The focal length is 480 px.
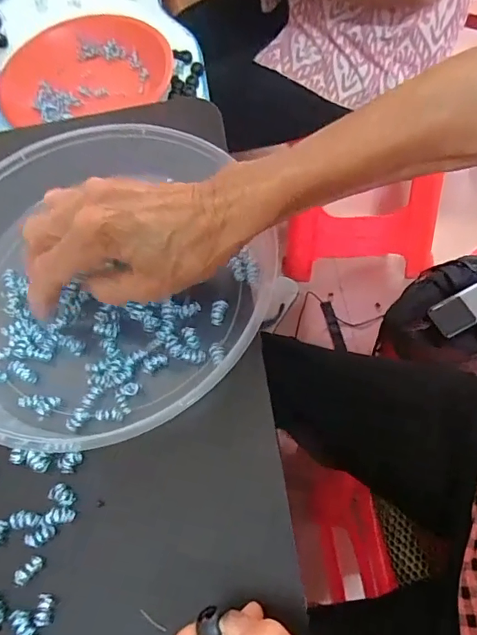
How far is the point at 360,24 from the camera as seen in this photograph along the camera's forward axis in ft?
2.253

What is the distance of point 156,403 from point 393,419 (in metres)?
0.294

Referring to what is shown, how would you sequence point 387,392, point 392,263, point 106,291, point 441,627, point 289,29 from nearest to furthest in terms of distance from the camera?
point 106,291 → point 441,627 → point 387,392 → point 289,29 → point 392,263

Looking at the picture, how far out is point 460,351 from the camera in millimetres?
703

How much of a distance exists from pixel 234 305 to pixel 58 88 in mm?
427

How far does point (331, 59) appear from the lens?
691 millimetres

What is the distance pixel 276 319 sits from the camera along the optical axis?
116.6 centimetres

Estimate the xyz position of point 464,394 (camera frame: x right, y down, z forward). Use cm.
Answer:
(24.0, 8.2, 48.4)

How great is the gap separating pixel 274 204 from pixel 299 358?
315mm

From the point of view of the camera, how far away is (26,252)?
32.0cm

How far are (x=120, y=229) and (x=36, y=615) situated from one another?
21.4 centimetres

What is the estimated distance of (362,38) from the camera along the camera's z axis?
66.6 cm

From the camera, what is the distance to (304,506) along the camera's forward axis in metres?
0.928

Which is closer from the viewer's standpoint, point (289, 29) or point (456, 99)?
point (456, 99)

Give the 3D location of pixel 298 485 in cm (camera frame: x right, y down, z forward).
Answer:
(12.1, 33.1, 91.7)

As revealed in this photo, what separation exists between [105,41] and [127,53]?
1.23 inches

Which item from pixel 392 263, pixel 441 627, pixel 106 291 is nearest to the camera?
pixel 106 291

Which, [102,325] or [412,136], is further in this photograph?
[102,325]

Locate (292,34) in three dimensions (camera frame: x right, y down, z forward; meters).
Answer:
(0.082, -0.402, 0.714)

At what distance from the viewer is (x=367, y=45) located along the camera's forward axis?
668mm

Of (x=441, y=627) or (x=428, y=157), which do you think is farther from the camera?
(x=441, y=627)

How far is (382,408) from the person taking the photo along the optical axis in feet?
1.675

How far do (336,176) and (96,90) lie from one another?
43.0 cm
